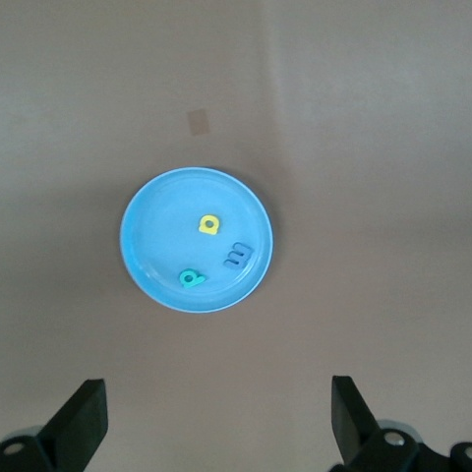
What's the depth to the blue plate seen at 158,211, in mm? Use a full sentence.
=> The camera is separated from the blue plate seen at 158,211 by 503 millimeters.
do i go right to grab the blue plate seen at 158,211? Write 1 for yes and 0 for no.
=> 0
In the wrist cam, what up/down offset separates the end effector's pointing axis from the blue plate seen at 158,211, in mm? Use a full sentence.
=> To bring the jaws onto the blue plate seen at 158,211 vertically in the wrist view, the gripper should travel 70 millimeters up.
